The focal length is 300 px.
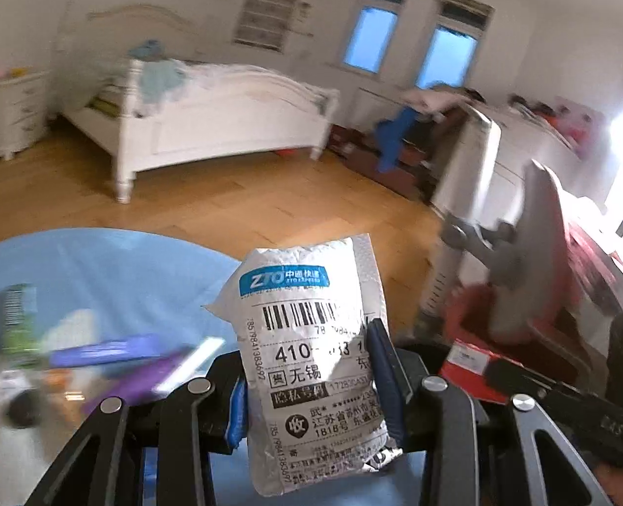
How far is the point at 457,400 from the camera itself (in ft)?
0.219

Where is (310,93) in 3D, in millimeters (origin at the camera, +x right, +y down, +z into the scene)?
(-10, -1250, 2141)

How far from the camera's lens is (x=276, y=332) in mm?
96

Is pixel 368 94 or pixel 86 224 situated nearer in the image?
pixel 86 224

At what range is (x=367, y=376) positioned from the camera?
9.8cm

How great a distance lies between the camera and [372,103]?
3.153 m

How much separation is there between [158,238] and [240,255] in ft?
3.196

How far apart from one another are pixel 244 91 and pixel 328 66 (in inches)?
90.84

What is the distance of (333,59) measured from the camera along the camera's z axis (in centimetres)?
326.5

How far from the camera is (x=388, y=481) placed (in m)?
0.169

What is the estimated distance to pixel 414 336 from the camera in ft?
2.632

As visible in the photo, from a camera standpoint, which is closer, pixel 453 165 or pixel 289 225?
pixel 289 225

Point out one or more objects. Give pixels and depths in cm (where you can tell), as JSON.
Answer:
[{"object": "purple flat box", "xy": [103, 351], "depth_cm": 18.7}, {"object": "barcode label", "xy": [312, 368], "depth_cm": 9.3}, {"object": "white wooden bed", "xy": [225, 122], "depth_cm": 163.0}, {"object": "pale blue cloth", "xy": [94, 270], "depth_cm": 24.5}, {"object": "green cylindrical tube", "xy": [16, 319]}]

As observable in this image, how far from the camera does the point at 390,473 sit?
176mm

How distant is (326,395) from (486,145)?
68.8 cm

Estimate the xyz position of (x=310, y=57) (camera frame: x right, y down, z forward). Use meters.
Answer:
(-0.020, -2.548, 3.358)

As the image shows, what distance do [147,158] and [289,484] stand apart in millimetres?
1579
